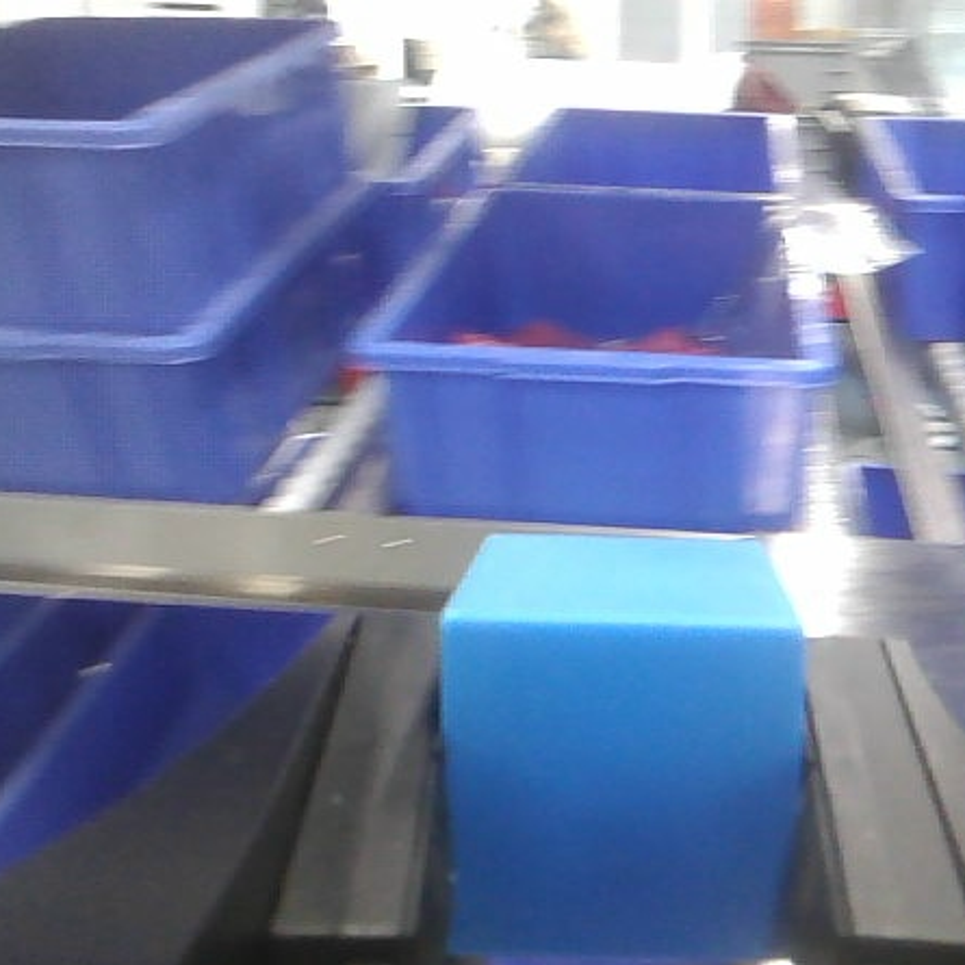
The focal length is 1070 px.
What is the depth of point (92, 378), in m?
0.83
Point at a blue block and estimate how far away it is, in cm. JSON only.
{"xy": [623, 673], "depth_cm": 9.8}
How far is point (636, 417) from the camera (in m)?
0.78
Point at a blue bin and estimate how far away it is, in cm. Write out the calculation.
Position in the image: (502, 432)
Edges: (354, 346), (835, 368)
Size in the image = sqrt((835 - 354)^2 + (368 - 346)^2) = 482 px
Physical size: about 34.3 cm
Depth = focal length * physical size / size in the image = 1070 * 34.3 / 482 = 76.1 cm
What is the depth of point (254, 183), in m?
0.95
